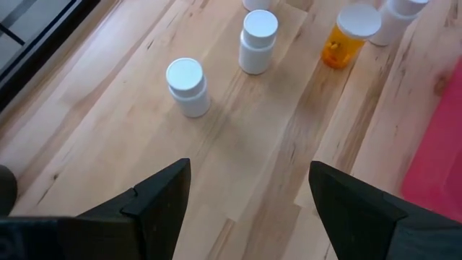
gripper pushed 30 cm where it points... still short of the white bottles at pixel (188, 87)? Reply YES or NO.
NO

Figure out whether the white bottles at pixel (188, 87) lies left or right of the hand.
left

